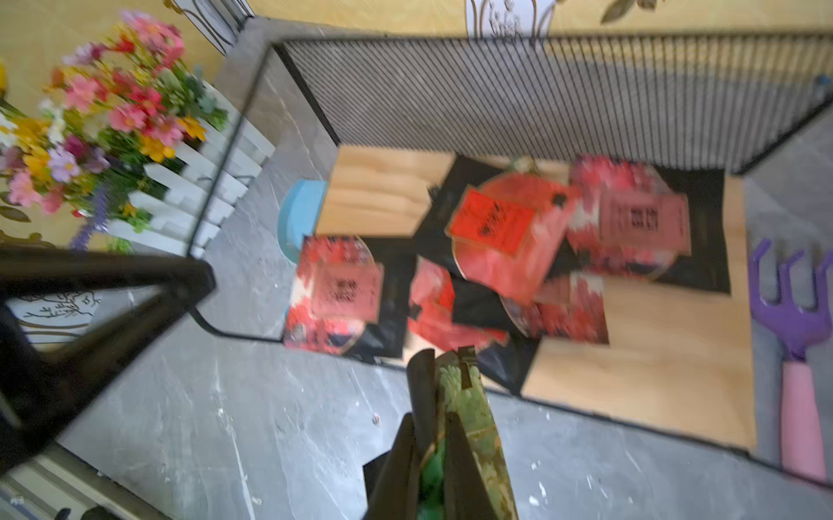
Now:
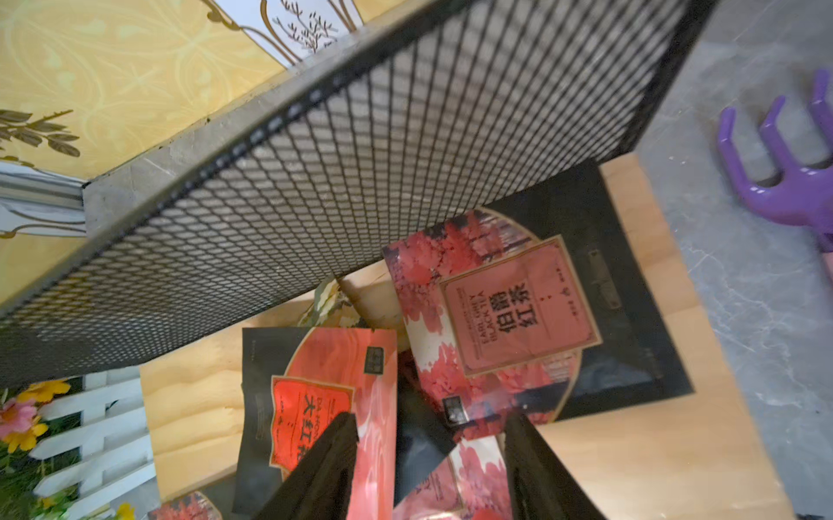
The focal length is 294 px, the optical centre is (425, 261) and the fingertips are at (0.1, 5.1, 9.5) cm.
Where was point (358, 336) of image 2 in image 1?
[550, 184]
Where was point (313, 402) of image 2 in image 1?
[501, 207]
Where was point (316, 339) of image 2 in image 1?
[514, 178]
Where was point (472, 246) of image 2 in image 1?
[634, 178]
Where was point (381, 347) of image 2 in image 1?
[565, 194]
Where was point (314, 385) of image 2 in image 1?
[505, 199]
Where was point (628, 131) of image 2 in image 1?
[745, 166]
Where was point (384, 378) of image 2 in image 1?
[562, 210]
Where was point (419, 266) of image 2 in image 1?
[594, 174]
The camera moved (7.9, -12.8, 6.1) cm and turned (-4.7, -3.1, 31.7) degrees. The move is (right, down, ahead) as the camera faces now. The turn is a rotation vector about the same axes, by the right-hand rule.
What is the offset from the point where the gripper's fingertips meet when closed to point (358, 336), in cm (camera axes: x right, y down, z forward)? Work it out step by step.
In image 1: (550, 184)
Lens distortion: small
Without the rotation = (550, 184) rotated by (4.7, 3.1, -31.7) degrees = (503, 95)
Parallax in y = 95 - 336 = -241 px
Pixels from centre = 95 - 261 = -166 px
Depth = (focal length × move down - pixels from centre × move ahead) / parallax = (294 × (-12.8) - (-166) × 6.1) / (-241) = (-3763.2 - (-1012.6)) / (-241) = -2750.6 / (-241) = 11.4 cm
Right of the camera ≈ -2.6 cm
Down from the camera ≈ 2.7 cm
From the fingertips = (right, down, depth) - fingertips = (-2.6, 2.7, 11.4) - (0.1, 5.1, 9.5) = (-2.7, -2.4, 1.9) cm
Would closing now pinch that exact spot? no
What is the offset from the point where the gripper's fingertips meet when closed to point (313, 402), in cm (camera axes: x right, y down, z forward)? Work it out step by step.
In image 1: (501, 207)
Lens distortion: small
Without the rotation = (501, 207) rotated by (4.7, 3.1, -31.7) degrees = (471, 144)
Parallax in y = 144 - 402 = -258 px
Pixels from centre = 144 - 261 = -117 px
Depth = (focal length × move down - pixels from centre × move ahead) / parallax = (294 × (-12.8) - (-117) × 6.1) / (-258) = (-3763.2 - (-713.7)) / (-258) = -3049.5 / (-258) = 11.8 cm
Right of the camera ≈ -4.5 cm
Down from the camera ≈ 5.3 cm
From the fingertips = (right, down, depth) - fingertips = (-4.5, 5.3, 11.8) - (0.1, 5.1, 9.5) = (-4.6, 0.2, 2.3) cm
Would closing now pinch that exact spot? no
